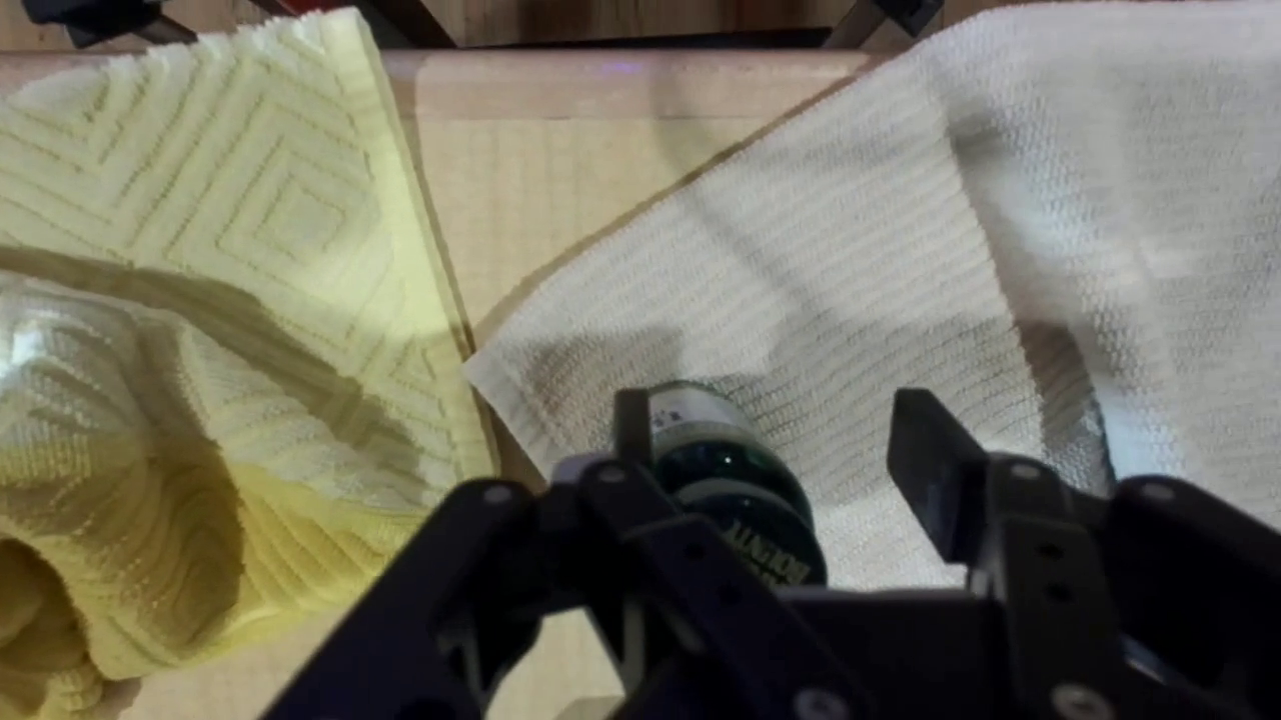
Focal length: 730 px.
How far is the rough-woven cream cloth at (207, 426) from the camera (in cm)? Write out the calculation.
True size ≈ 19.1 cm
Endpoints: (121, 58), (257, 638)
Size in the image = sqrt((257 - 121)^2 + (638 - 58)^2) = 596 px
Distance from the camera = focal length * true size / size in the image = 730 * 19.1 / 596 = 23.4 cm
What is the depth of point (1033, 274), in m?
0.240
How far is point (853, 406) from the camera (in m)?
0.251
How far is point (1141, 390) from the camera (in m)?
0.224
